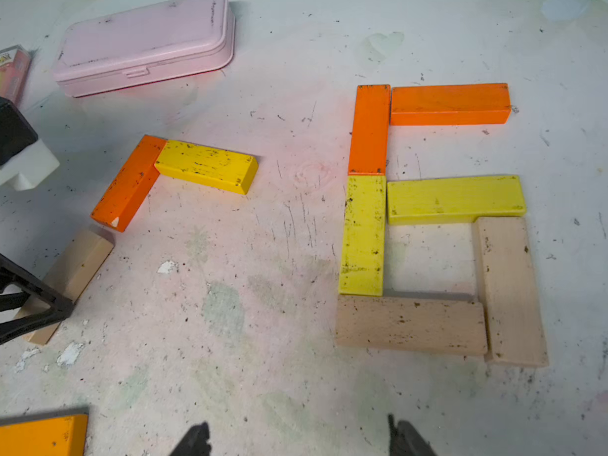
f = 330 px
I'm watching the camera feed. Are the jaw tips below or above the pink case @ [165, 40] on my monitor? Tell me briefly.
In the photo, the jaw tips are below the pink case @ [165, 40].
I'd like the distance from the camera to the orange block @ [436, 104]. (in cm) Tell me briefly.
The orange block @ [436, 104] is at a depth of 27.3 centimeters.
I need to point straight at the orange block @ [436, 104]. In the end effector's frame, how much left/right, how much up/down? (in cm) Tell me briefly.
You'd move 11.6 centimeters right and 6.3 centimeters up.
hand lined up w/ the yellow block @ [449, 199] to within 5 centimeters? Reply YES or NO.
NO.
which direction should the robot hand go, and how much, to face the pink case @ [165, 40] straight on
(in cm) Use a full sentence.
To line the gripper up with the pink case, it should move 13.3 centimeters left and 11.2 centimeters up.
